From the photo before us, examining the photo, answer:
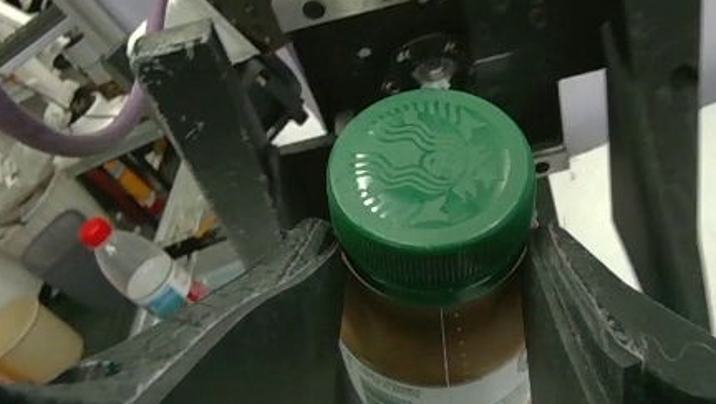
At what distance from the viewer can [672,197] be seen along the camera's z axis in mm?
178

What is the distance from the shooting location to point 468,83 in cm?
20.7

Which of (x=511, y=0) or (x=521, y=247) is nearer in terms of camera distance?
(x=521, y=247)

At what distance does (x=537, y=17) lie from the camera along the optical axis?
0.618ft

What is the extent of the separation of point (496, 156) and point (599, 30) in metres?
0.082

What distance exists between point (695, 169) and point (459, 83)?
0.073 m

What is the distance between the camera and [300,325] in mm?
113

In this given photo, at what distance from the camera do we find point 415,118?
0.142 metres

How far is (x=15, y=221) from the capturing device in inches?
106.81

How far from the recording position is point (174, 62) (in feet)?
0.587

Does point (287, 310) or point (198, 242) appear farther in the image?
point (198, 242)

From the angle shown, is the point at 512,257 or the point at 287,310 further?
the point at 512,257

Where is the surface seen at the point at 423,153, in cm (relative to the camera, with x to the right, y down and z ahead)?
(1.3, -0.9, 13.7)

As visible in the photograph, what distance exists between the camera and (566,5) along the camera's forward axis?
186 millimetres

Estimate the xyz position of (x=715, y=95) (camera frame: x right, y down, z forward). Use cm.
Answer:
(42.7, -12.7, 80.7)

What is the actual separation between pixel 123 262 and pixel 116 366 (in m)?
0.831

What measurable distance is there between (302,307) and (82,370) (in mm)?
41

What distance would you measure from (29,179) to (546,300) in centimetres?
285.1

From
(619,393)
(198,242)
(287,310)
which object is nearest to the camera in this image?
(619,393)

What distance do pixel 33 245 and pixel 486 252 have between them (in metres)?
2.802

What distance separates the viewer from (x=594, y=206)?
0.776 meters

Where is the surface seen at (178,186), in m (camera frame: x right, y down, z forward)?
(-0.309, -0.030, 1.308)

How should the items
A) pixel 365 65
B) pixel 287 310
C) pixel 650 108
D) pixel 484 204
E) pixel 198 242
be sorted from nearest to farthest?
1. pixel 287 310
2. pixel 484 204
3. pixel 650 108
4. pixel 365 65
5. pixel 198 242
